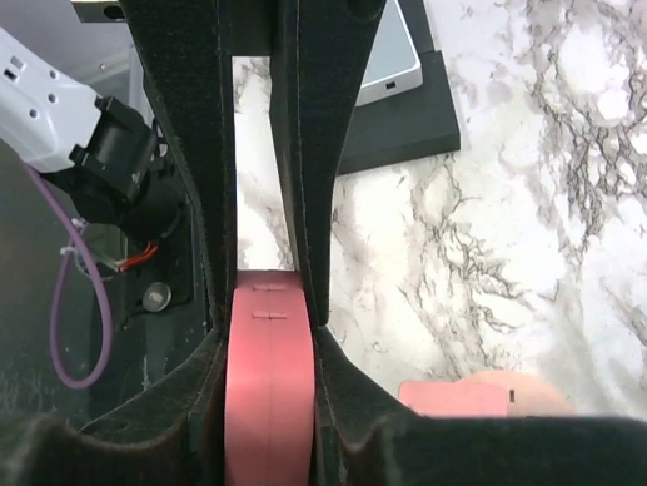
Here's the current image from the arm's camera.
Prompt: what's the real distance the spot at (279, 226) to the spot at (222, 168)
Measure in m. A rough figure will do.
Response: ~0.37 m

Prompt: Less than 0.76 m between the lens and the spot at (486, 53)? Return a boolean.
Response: true

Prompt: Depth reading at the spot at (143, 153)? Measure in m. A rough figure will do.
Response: ~0.41 m

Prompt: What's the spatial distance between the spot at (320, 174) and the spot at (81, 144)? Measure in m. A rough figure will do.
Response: ~0.32 m

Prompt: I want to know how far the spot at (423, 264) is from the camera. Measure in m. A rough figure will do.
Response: ~0.41 m

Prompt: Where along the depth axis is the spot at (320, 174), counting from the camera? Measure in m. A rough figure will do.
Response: ~0.10 m

